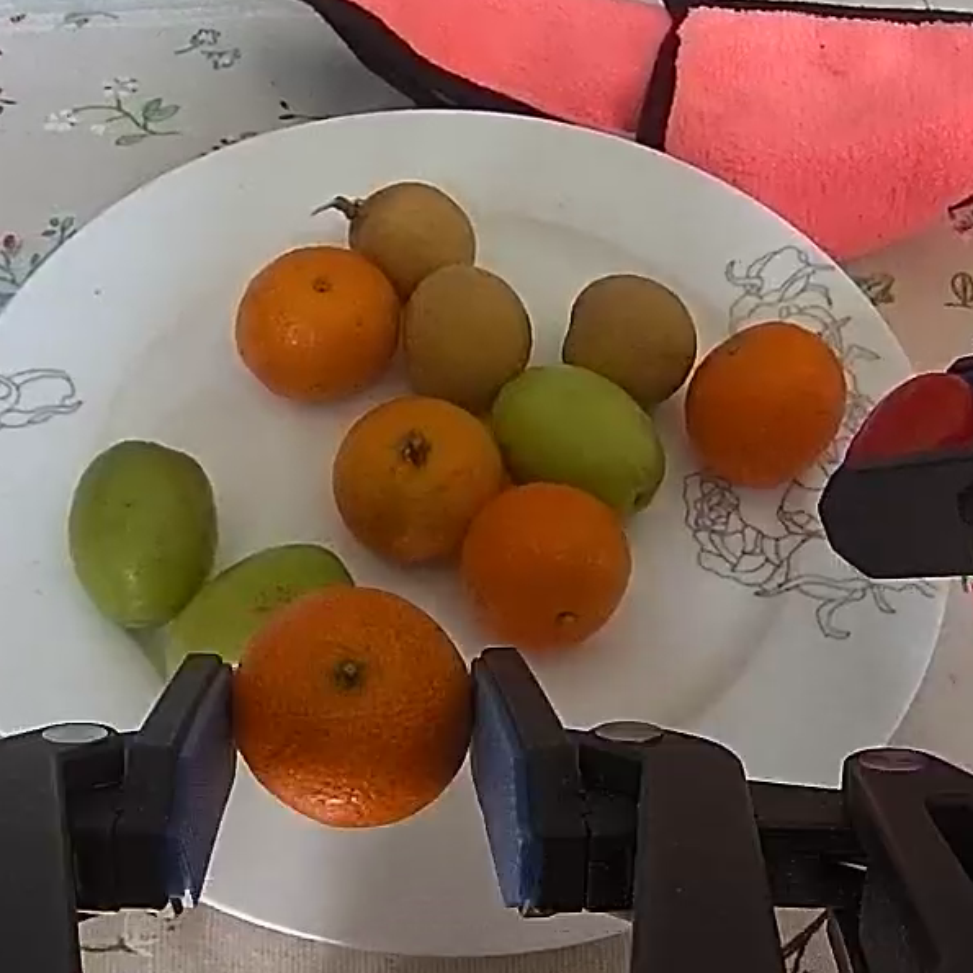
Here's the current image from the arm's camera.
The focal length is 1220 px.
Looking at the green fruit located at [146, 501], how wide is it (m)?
around 0.027 meters
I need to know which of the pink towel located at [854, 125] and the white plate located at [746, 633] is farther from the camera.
the pink towel
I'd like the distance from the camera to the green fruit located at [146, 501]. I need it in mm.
around 216 millimeters
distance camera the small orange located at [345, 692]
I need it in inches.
around 5.5 inches
